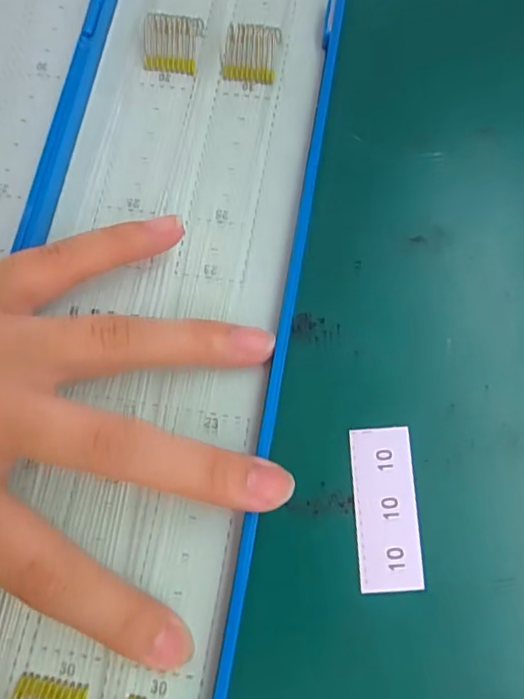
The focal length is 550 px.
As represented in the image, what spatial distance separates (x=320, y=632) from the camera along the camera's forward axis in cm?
15.7

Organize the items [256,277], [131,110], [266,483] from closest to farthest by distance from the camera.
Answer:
[266,483] < [256,277] < [131,110]

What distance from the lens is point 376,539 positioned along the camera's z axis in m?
0.161

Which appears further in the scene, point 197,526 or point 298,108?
point 298,108

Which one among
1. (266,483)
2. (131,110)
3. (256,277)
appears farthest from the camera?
(131,110)

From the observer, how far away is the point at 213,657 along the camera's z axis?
15.1 cm

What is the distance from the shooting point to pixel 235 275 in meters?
0.178

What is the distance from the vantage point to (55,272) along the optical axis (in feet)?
0.536

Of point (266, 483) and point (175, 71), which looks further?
point (175, 71)

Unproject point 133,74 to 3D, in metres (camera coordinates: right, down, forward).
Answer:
(-0.046, -0.099, 0.200)

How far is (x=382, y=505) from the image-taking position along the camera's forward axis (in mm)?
164

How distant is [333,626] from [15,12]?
9.51 inches

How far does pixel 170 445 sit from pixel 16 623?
0.071 meters

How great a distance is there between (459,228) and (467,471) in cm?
8.3

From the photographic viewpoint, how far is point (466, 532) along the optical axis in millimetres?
159

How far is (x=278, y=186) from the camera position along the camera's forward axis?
18.5 cm

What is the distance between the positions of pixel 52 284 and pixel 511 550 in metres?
0.154

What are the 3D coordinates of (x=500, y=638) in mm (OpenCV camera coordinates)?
(66, 80, 152)

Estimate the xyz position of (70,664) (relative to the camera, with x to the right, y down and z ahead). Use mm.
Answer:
(-52, 85, 153)

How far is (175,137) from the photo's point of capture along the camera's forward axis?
19.3 cm

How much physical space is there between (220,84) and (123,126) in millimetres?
38
